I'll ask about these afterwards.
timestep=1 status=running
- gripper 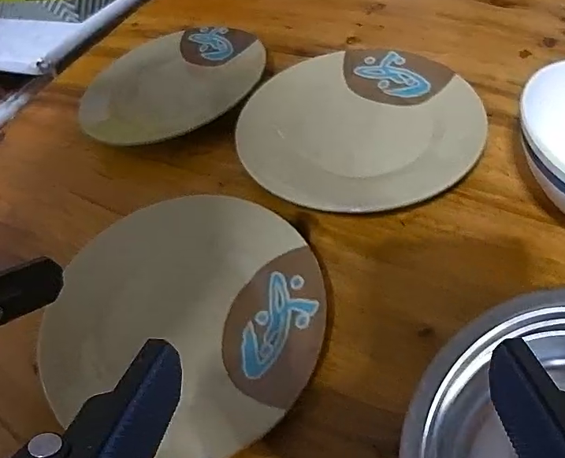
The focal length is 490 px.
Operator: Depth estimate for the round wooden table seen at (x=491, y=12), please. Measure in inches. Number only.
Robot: 14.8
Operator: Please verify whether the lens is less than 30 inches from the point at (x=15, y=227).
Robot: Yes
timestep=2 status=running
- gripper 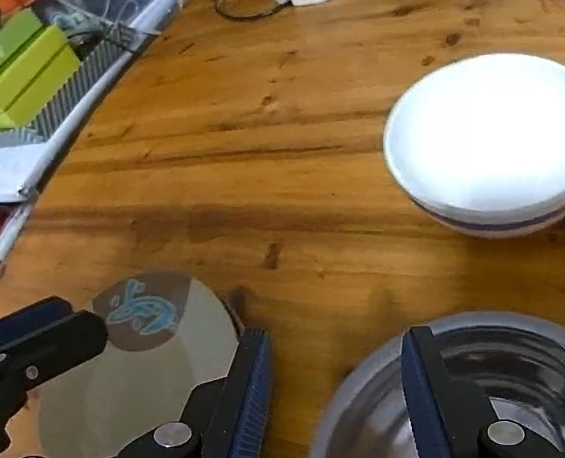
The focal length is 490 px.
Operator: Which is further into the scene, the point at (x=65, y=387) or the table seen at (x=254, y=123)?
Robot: table seen at (x=254, y=123)
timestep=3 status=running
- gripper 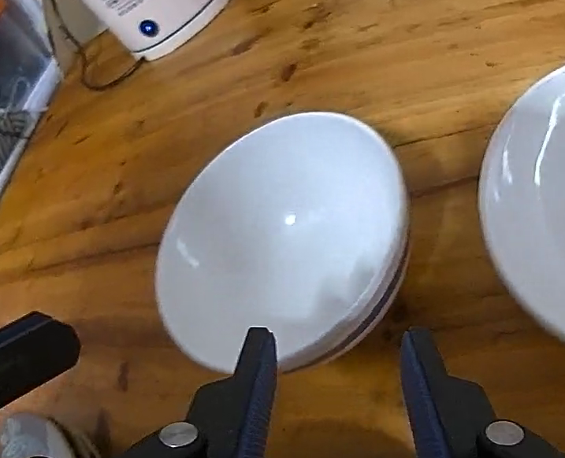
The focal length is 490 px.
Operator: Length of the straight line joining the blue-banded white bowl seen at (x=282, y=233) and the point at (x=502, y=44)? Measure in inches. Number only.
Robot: 6.7
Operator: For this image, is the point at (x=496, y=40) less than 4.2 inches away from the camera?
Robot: No
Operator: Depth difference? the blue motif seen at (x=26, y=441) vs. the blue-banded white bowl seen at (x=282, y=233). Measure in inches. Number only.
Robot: 1.5
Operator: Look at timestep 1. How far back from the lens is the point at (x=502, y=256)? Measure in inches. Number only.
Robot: 8.8
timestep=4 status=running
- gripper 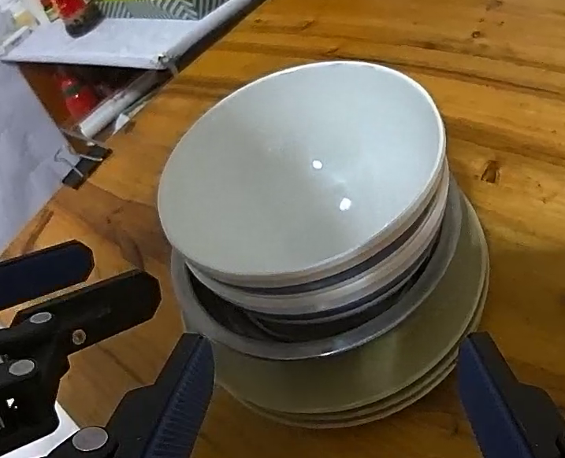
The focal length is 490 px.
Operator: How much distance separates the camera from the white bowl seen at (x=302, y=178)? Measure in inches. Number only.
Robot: 8.6
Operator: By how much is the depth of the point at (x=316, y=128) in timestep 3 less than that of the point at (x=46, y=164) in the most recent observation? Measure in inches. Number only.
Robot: 38.0
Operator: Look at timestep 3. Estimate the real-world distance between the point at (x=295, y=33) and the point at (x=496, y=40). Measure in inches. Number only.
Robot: 6.6
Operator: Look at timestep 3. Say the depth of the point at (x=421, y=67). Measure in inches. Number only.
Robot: 10.6
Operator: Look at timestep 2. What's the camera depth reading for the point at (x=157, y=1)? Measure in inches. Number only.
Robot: 30.2
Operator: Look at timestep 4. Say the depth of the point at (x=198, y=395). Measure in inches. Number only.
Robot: 4.1
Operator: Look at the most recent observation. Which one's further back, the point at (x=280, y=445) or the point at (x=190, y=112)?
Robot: point at (x=190, y=112)
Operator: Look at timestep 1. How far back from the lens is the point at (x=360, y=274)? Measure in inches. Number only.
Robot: 9.3
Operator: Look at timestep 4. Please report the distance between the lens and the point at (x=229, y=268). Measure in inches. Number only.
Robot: 6.0
